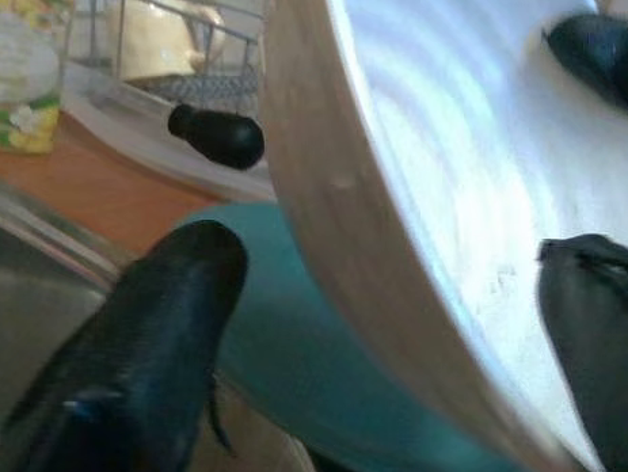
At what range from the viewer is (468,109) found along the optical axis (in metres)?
0.19

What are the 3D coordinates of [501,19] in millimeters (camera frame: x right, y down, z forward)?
(65, -75, 184)

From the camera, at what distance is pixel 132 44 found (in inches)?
19.15

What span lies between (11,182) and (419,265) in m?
0.35

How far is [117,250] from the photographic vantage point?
1.050 ft

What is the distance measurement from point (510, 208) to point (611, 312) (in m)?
0.12

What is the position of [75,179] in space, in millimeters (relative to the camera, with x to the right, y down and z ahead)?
(-164, -39, 383)

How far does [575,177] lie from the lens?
0.19 metres

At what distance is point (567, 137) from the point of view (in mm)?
194

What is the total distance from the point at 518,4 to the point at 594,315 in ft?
0.46

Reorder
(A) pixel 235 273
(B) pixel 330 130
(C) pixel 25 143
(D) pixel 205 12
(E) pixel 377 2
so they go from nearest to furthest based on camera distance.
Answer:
(B) pixel 330 130
(A) pixel 235 273
(E) pixel 377 2
(C) pixel 25 143
(D) pixel 205 12

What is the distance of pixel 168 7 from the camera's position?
0.49 metres

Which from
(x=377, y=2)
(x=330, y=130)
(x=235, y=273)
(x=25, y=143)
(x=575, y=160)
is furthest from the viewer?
(x=25, y=143)

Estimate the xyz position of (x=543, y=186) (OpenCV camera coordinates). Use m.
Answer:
(0.083, -0.018, 0.195)

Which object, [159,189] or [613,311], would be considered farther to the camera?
[159,189]

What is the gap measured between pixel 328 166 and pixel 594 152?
155 millimetres

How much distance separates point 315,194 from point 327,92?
0.76 inches

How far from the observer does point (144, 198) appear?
1.289 ft

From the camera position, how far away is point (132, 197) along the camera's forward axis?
389 mm

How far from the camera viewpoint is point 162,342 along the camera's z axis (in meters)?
0.07

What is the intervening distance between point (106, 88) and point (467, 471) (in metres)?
0.41

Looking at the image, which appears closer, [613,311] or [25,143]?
[613,311]

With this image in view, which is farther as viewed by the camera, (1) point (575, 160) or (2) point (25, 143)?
(2) point (25, 143)
